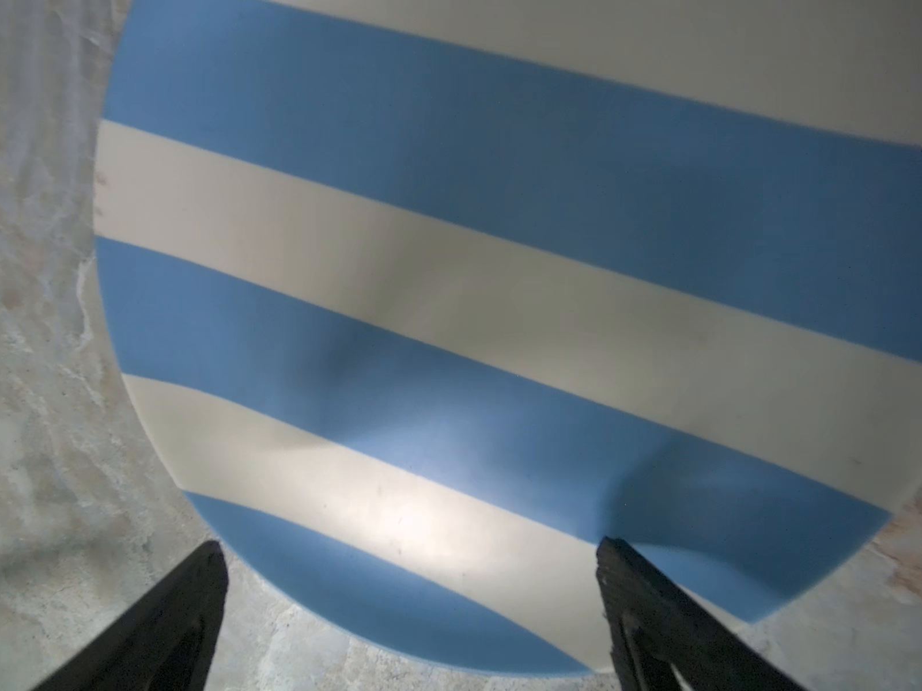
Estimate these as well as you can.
### How far must the end effector travel sideways and vertically to aim directly at the striped plate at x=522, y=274? Report lengths in cm. Reply in plain English.
Getting the TCP in line with the striped plate takes 2.9 cm right and 5.8 cm up.

### depth from camera for the striped plate
Report lengths in cm. Reply in plain English.
The striped plate appears at a camera distance of 9.5 cm.

